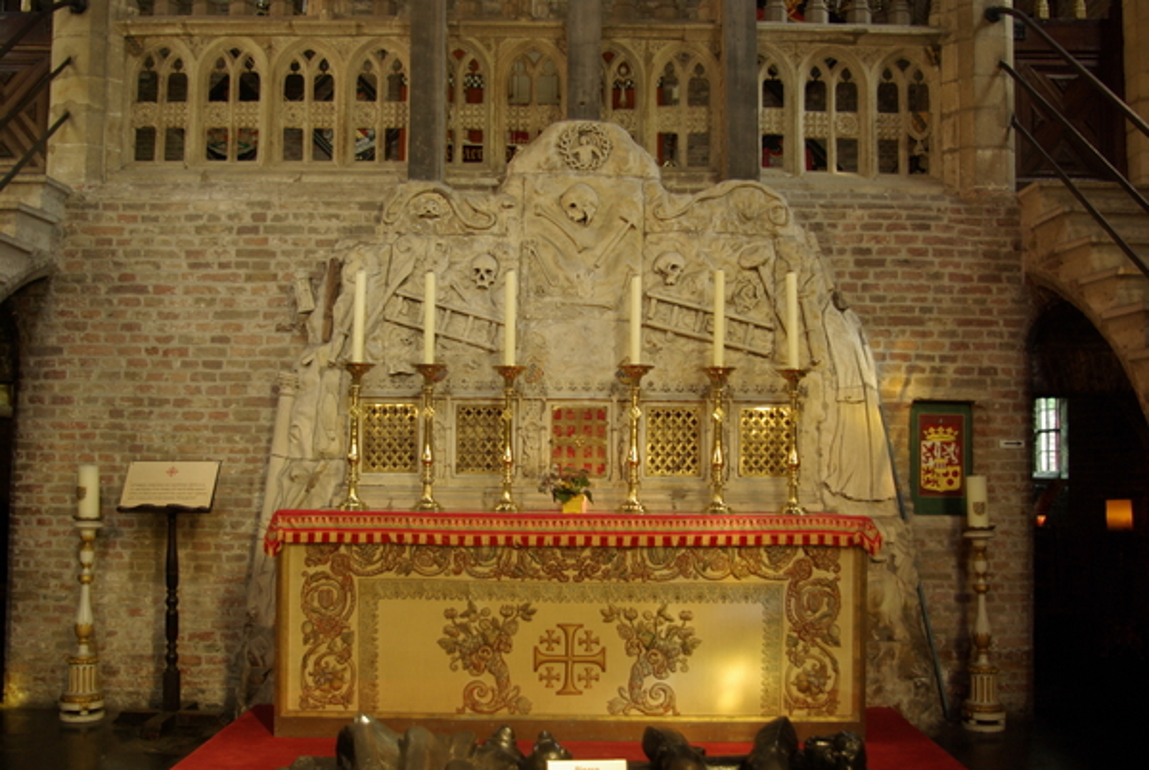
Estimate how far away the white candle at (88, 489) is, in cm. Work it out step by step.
Endpoints: (88, 464), (88, 521)
Actual size ≈ 28.4 cm
Size in the image = 521 - 464 = 57 px
Focal length ≈ 1150 px
Depth = focal length × actual size / size in the image = 1150 × 28.4 / 57 = 573.0 cm
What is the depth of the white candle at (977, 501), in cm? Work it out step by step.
Endpoints: (975, 474), (978, 528)
Actual size ≈ 28.4 cm
Size in the image = √((978 - 975)² + (528 - 474)²) = 54 px
Depth = focal length × actual size / size in the image = 1150 × 28.4 / 54 = 604.8 cm
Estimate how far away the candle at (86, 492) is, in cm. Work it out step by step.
Endpoints: (90, 464), (88, 521)
Actual size ≈ 28.4 cm
Size in the image = √((90 - 88)² + (521 - 464)²) = 57 px
Depth = focal length × actual size / size in the image = 1150 × 28.4 / 57 = 573.0 cm
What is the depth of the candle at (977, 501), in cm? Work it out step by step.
Endpoints: (975, 474), (978, 528)
Actual size ≈ 28.4 cm
Size in the image = √((978 - 975)² + (528 - 474)²) = 54 px
Depth = focal length × actual size / size in the image = 1150 × 28.4 / 54 = 604.8 cm
